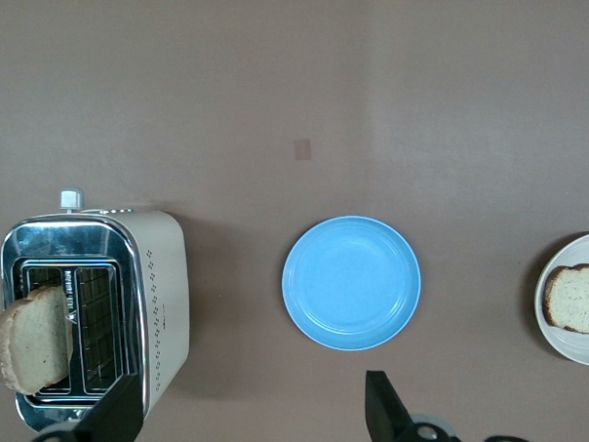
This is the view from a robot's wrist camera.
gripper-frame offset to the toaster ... 15.8 cm left / 1.9 cm up / 22.8 cm forward.
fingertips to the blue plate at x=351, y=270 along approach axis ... 39.0 cm.
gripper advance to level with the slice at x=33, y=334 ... 21.3 cm.
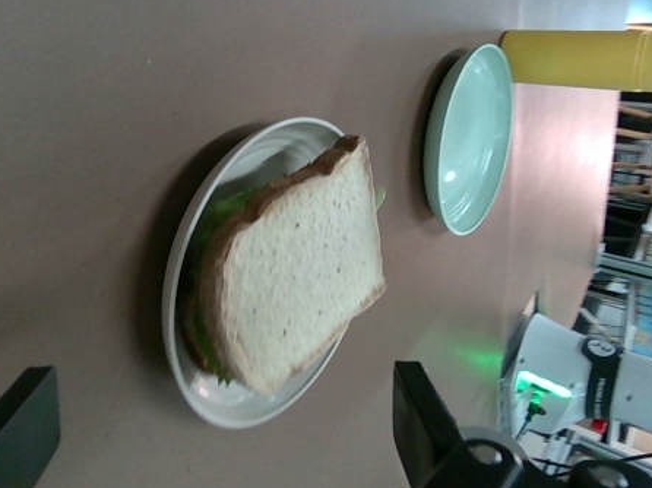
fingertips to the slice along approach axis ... 16.2 cm.
